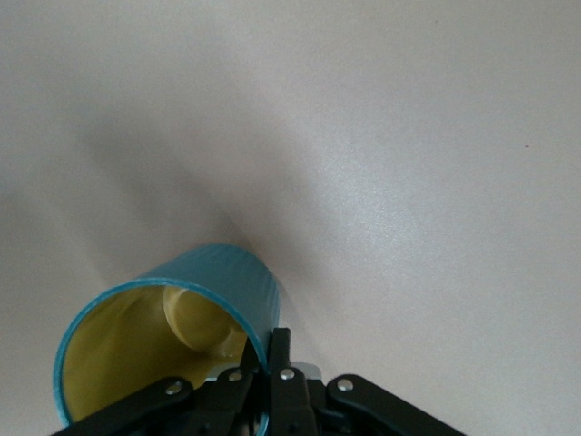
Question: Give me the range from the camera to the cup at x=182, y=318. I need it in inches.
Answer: 8.4 in

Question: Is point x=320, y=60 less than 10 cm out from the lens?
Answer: no

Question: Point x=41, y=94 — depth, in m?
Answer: 0.213 m

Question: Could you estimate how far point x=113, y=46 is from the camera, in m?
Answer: 0.209 m

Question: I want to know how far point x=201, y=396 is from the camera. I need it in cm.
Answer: 11.3 cm

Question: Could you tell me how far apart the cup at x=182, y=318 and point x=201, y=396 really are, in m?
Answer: 0.107 m

